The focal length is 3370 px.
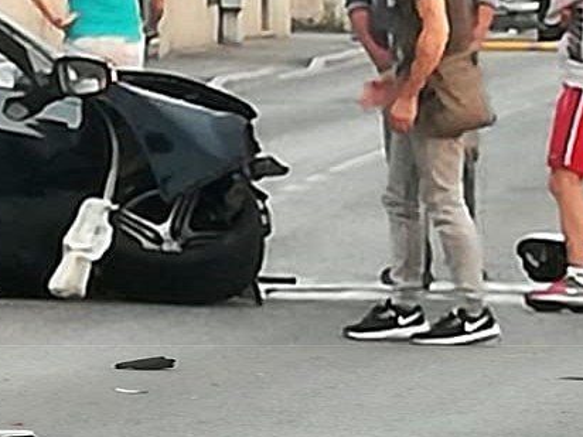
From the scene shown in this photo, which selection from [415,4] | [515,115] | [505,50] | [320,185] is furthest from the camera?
[505,50]

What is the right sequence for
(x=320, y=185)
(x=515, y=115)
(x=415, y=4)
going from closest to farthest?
(x=415, y=4) → (x=320, y=185) → (x=515, y=115)

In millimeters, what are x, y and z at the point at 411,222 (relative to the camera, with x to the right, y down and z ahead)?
(478, 17, 13532)

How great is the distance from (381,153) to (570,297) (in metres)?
9.49

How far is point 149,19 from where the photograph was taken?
645 inches

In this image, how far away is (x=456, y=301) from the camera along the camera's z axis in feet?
43.1

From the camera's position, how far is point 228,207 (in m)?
14.0

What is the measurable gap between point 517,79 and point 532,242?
2017 cm

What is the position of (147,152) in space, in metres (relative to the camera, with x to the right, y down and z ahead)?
(-0.59, -0.27, 13.79)

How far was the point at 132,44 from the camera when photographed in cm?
1597

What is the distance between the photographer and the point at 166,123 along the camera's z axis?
1383 cm

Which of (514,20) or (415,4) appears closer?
(415,4)

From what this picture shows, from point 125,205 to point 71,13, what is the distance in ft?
7.64

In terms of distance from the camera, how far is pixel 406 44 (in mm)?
13080

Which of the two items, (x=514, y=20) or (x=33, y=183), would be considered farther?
(x=514, y=20)

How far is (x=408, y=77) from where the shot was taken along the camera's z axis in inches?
513

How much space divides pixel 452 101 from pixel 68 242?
5.80 feet

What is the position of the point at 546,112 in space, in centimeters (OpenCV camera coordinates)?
(221, -92, 2934)

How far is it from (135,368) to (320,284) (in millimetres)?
3514

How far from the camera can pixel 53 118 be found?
13887 mm

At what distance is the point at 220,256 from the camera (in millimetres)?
13999

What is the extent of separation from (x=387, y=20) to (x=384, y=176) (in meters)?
7.69

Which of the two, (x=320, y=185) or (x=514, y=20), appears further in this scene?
(x=514, y=20)
